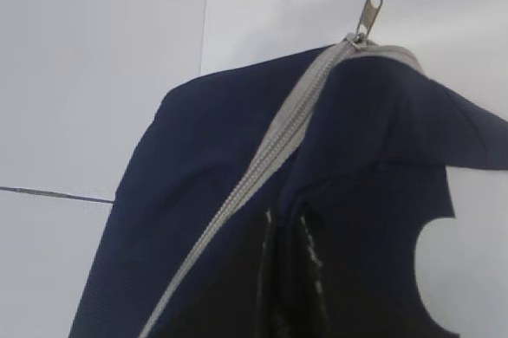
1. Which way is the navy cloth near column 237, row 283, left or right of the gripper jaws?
left
